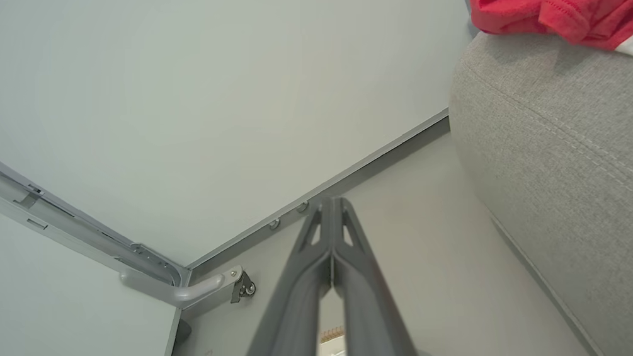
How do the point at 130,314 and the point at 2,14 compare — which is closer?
the point at 2,14

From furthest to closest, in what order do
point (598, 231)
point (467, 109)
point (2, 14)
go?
point (2, 14) → point (467, 109) → point (598, 231)

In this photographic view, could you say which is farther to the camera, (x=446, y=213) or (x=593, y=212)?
(x=446, y=213)

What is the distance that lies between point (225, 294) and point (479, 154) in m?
0.739

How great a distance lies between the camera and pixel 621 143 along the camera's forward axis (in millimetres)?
182

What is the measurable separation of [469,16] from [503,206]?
41.9 cm

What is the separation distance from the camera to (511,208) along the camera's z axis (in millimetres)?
309

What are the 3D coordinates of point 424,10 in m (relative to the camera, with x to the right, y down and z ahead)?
(0.198, -0.307, 0.561)

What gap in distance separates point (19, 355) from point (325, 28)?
77.3 cm

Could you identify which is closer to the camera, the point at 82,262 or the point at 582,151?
the point at 582,151

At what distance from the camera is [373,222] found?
0.709 m

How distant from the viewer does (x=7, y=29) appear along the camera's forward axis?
0.500 meters

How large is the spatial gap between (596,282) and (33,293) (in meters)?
0.818

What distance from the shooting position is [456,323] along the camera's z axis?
474 mm

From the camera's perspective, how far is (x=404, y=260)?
599 millimetres

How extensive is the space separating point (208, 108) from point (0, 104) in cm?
39.0

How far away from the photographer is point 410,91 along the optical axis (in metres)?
0.655

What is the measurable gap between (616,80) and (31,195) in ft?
3.160

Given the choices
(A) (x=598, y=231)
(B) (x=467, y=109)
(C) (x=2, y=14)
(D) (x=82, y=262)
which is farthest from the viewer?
(D) (x=82, y=262)

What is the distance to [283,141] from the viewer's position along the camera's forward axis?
698mm

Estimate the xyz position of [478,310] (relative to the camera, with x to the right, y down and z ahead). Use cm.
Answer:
(25.1, 20.6, 46.9)

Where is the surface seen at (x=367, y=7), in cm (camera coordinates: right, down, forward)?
(9.2, -30.5, 55.0)

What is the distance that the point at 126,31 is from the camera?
0.532 metres
